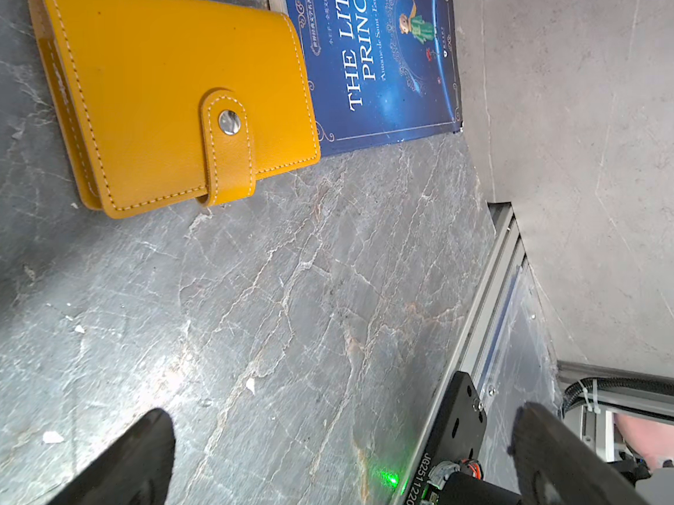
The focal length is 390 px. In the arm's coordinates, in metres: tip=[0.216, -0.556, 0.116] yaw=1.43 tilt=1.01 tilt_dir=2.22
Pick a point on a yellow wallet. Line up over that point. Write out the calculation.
Yellow wallet: at (178, 81)
Where the gripper would land: (158, 378)
Offset right in the image ≈ -0.011 m (measured in the arm's xy plane; from this camera angle, the point appears right of the landing spot)
Offset up in the image ≈ 0.108 m
Image right, in the arm's axes = (cos(yaw), sin(yaw)) = (cos(1.43), sin(1.43)) = (0.140, 0.990)
Image up, in the arm's axes = (-sin(yaw), cos(yaw)) = (-0.990, 0.140)
Move = offset right × image right + offset up × image up = -0.011 × (0.140, 0.990) + 0.108 × (-0.990, 0.140) = (-0.108, 0.004) m
New position = tip + move = (0.216, -0.556) + (-0.108, 0.004) = (0.108, -0.552) m
Length of the move = √((-0.108)² + 0.004²) = 0.108 m
Lined up already (within 0.02 m)? 0.108 ≥ 0.02, so no
